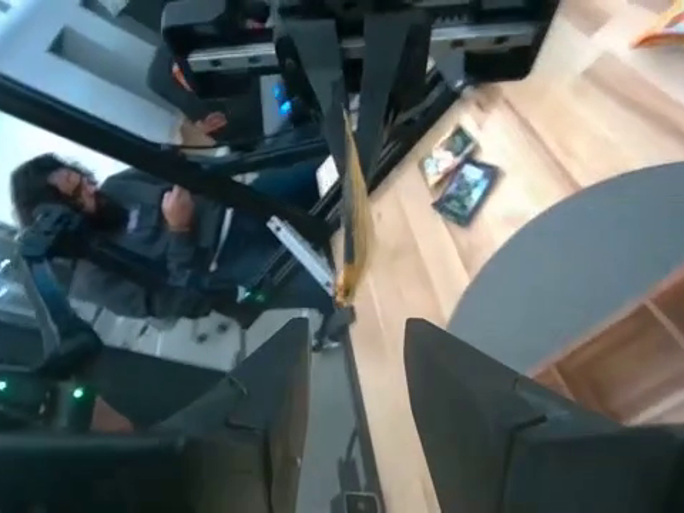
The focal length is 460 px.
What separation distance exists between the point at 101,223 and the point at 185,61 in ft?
4.502

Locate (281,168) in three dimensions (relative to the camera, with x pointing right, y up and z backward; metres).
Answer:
(-0.087, 0.124, -0.652)

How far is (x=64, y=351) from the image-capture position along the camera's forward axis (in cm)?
55.7

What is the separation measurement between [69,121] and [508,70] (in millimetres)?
531

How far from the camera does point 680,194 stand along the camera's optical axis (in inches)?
14.18

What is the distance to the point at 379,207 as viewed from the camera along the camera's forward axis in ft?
2.233

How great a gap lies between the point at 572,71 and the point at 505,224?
0.555ft

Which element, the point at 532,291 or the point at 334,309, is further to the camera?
the point at 334,309

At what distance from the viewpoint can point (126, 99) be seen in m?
4.720

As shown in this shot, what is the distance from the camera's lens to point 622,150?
1.351ft

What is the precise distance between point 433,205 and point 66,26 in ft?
17.622

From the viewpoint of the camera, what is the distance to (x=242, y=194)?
67.1 cm

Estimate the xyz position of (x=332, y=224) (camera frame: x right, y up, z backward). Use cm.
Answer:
(-1.6, 5.2, -75.2)

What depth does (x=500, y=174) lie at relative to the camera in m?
0.514

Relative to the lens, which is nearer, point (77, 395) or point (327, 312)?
point (77, 395)

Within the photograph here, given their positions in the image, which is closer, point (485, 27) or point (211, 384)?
point (485, 27)

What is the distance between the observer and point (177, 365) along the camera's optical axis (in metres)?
2.461

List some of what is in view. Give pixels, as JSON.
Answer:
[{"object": "person", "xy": [109, 227]}]
